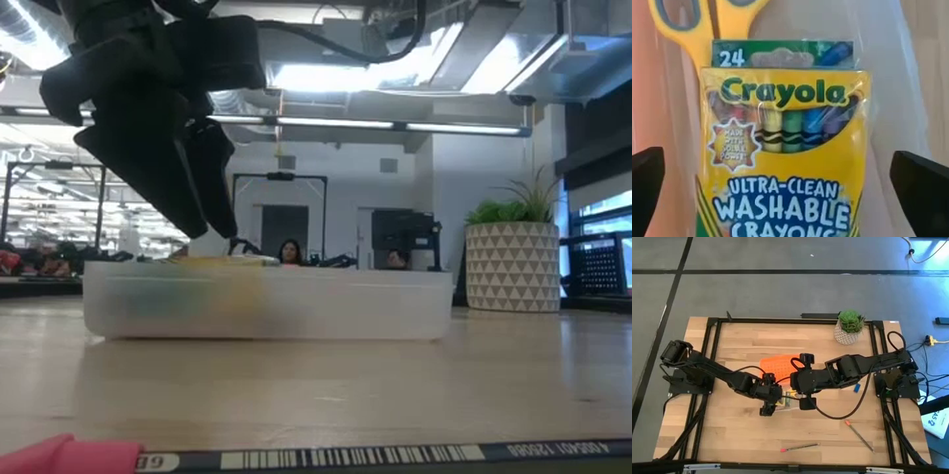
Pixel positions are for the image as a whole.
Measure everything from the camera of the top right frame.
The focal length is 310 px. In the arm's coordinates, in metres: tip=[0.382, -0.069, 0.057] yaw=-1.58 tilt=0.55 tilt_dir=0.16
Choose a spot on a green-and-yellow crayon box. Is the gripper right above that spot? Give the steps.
Green-and-yellow crayon box: pixel (782, 171)
Going straight down, the gripper lands at: (779, 166)
Error right in the image ≈ 0.001 m
Error up in the image ≈ -0.002 m
Image right, in the arm's axes = (cos(yaw), sin(yaw)) = (cos(-1.58), sin(-1.58)) = (-0.009, -1.000)
Image up, in the arm's axes = (-sin(yaw), cos(yaw)) = (1.000, -0.009)
Move = error right × image right + error up × image up = 0.001 × (-0.009, -1.000) + (-0.002) × (1.000, -0.009) = (-0.002, -0.001) m
New position = tip + move = (0.382, -0.069) + (-0.002, -0.001) = (0.380, -0.070) m
Distance to move = √((-0.002)² + (-0.001)²) = 0.002 m
Lined up (within 0.02 m)? 0.002 < 0.02, so yes
